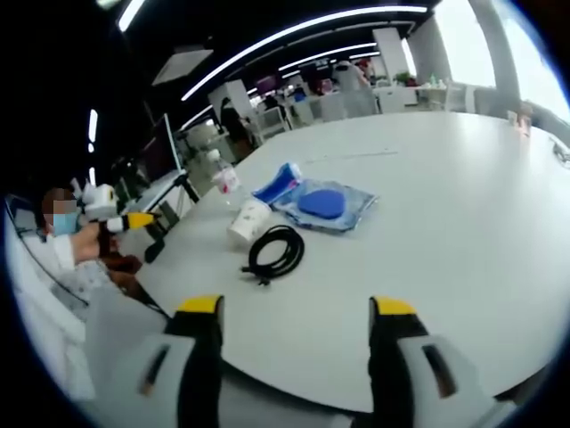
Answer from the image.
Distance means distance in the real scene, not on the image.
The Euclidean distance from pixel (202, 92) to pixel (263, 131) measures 3.83 meters.
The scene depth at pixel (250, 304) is 0.25 meters.
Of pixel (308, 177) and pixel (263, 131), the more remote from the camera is pixel (263, 131).
